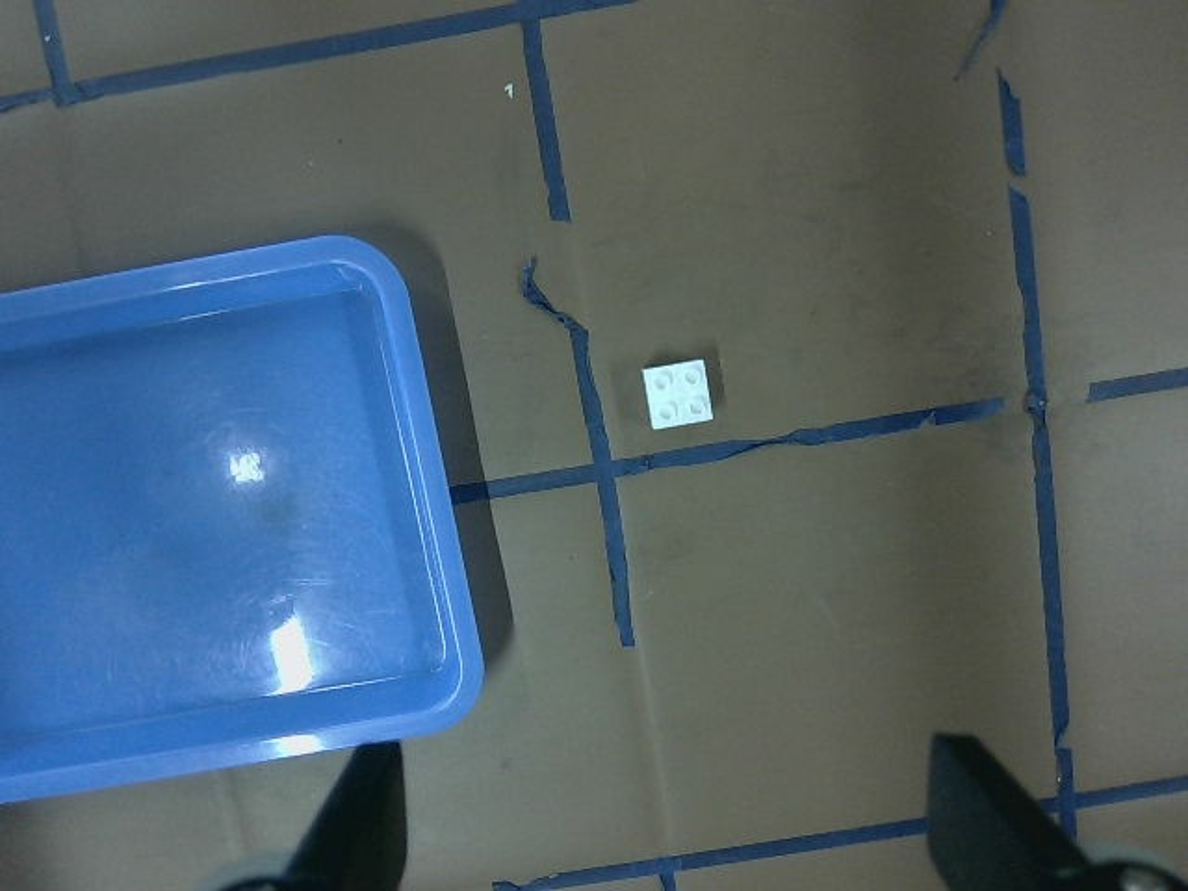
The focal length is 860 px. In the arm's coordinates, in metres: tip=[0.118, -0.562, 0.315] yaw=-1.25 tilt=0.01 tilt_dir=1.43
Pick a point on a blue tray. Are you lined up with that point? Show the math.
Blue tray: pixel (232, 580)
Where the gripper would land: (625, 498)
Gap right in the image ≈ -0.219 m
Gap up in the image ≈ -0.042 m
Image right, in the arm's axes = (cos(yaw), sin(yaw)) = (cos(-1.25), sin(-1.25)) = (0.315, -0.949)
Image up, in the arm's axes = (-sin(yaw), cos(yaw)) = (0.949, 0.315)
Move = gap right * image right + gap up * image up = -0.219 * (0.315, -0.949) + (-0.042) * (0.949, 0.315) = (-0.109, 0.195) m
Target = tip + move = (0.118, -0.562) + (-0.109, 0.195) = (0.009, -0.367) m
Length of the move = sqrt((-0.109)^2 + 0.195^2) = 0.223 m
Lined up (within 0.02 m)? 0.223 >= 0.02, so no
